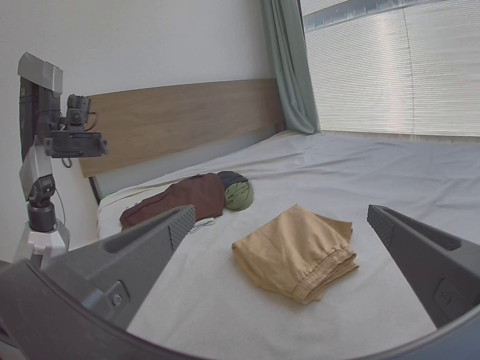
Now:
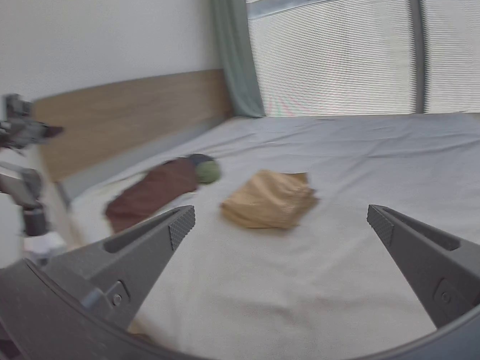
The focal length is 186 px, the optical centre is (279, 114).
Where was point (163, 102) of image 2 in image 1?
[206, 111]
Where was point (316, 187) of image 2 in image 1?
[359, 247]
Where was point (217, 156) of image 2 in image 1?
[252, 177]
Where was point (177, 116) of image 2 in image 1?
[221, 126]
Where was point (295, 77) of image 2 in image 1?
[353, 91]
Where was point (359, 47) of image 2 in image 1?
[429, 58]
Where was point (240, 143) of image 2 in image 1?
[282, 164]
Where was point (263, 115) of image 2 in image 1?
[315, 131]
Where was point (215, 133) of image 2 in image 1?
[259, 148]
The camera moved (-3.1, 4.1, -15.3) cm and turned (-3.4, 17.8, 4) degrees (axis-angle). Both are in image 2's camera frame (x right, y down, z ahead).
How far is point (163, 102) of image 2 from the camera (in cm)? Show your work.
Same point in image 1: (206, 111)
Lens distortion: too large to triangulate
Estimated depth ≈ 111.6 cm
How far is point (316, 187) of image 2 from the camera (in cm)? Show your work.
Same point in image 1: (359, 247)
Lens distortion: too large to triangulate
Estimated depth ≈ 59.0 cm
